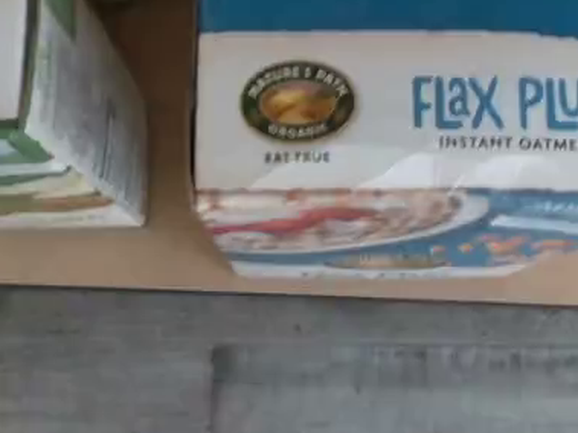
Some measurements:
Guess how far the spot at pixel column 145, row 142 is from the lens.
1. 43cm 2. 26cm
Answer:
1
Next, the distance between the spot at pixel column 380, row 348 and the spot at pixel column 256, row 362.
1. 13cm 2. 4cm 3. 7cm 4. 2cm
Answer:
3
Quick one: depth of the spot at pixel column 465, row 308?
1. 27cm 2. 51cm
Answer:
2
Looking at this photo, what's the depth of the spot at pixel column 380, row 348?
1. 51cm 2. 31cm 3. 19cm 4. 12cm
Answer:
1
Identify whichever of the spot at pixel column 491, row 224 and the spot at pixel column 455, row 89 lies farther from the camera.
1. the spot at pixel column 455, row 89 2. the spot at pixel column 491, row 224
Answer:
2
